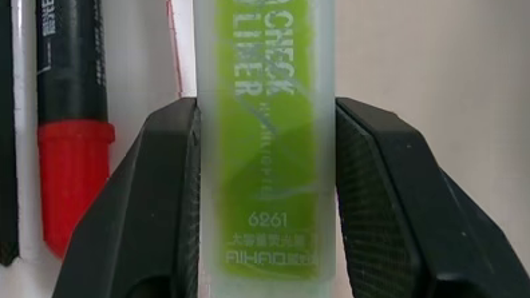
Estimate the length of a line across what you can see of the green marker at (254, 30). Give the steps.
True size ≈ 2.4 cm
Opposite edges: (196, 31), (334, 30)
Size in pixels = √((334 − 196)² + (31 − 30)²) = 138 px
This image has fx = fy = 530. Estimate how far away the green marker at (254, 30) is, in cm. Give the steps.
Depth = focal length × true size ÷ size in pixels = 530 × 2.4 ÷ 138 = 9.2 cm
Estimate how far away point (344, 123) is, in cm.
8.7
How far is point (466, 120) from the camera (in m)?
0.15
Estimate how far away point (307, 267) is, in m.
0.10
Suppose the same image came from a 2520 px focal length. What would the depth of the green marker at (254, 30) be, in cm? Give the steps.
Depth = focal length × true size ÷ size in pixels = 2520 × 2.4 ÷ 138 = 43.8 cm
